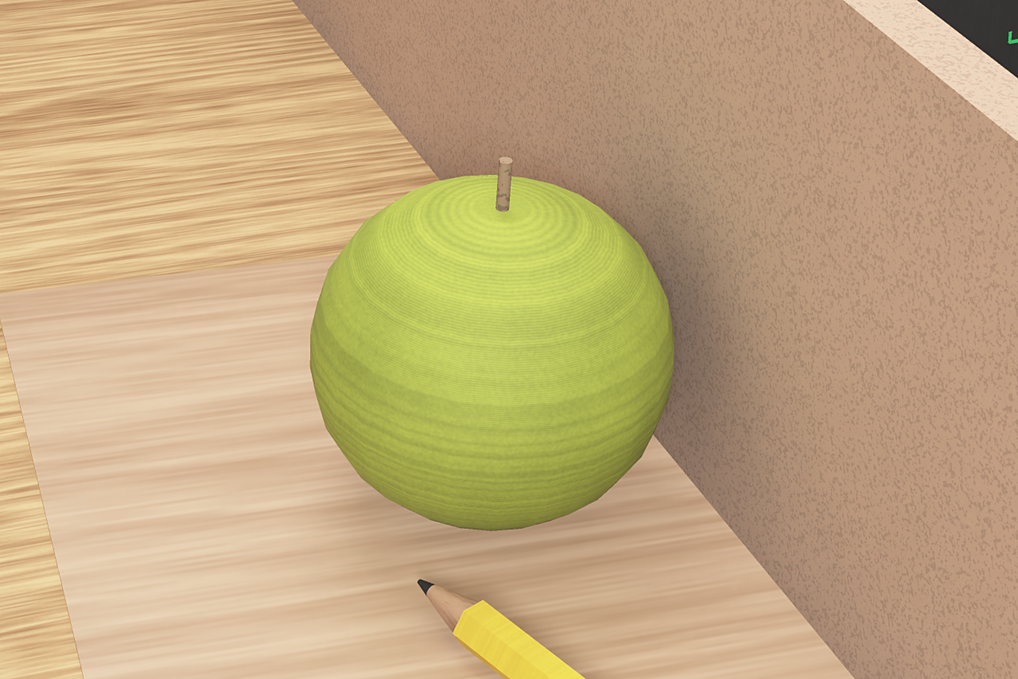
* **depth to the spot at column 705, row 34:** 423 millimeters
* **the spot at column 774, row 369 distance from viewpoint:** 424 millimeters
* **the spot at column 491, row 126 farther than the spot at column 381, row 413 by:** 108 millimeters
